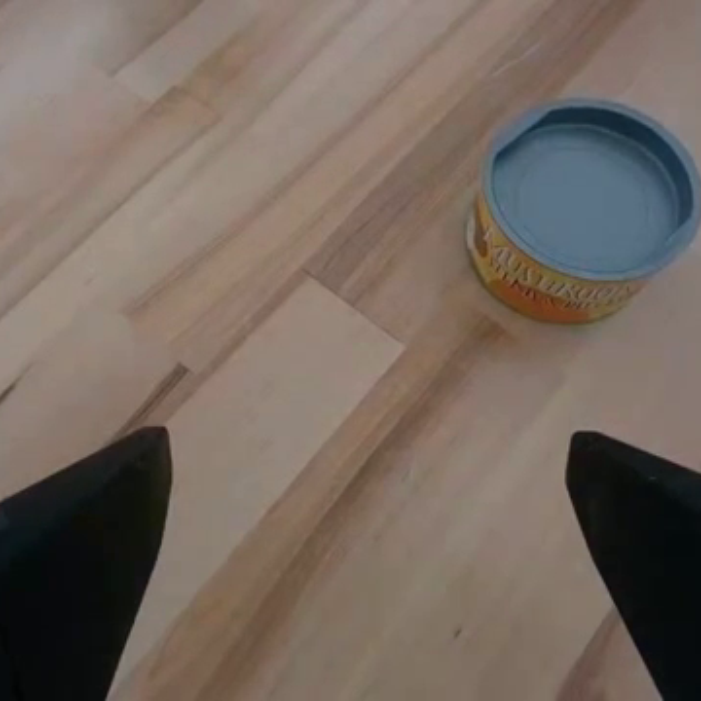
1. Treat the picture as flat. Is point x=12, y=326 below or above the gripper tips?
above
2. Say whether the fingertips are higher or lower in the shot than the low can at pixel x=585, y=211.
lower
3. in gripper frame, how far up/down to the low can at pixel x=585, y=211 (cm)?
3.2 centimetres up
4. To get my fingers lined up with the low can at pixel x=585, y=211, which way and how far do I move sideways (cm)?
6.8 centimetres right
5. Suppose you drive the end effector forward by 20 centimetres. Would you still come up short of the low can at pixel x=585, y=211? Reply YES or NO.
NO
